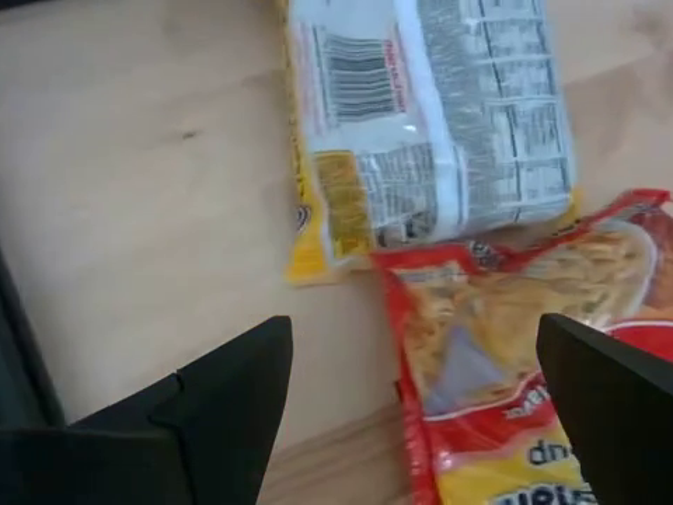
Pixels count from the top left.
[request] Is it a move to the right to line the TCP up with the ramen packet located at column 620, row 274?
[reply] yes
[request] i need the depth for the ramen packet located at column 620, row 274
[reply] 15.7 centimetres
